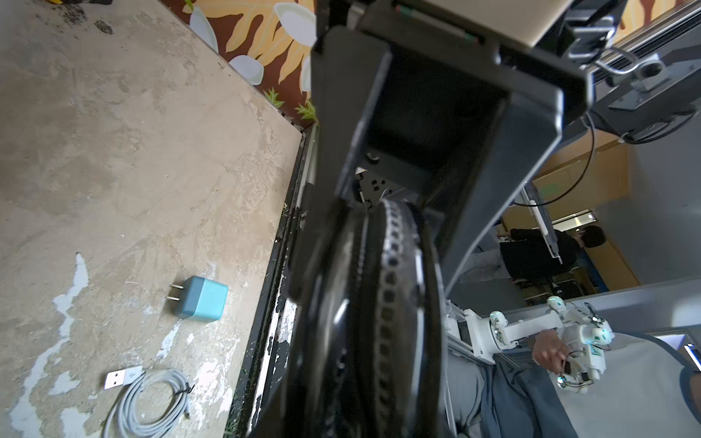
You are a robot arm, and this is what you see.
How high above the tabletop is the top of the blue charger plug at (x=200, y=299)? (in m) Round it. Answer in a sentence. It reaches 0.03 meters.
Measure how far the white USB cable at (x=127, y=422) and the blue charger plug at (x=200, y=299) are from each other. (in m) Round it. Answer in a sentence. It's about 0.11 meters.
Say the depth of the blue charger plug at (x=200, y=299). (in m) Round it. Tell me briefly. 0.29 meters.
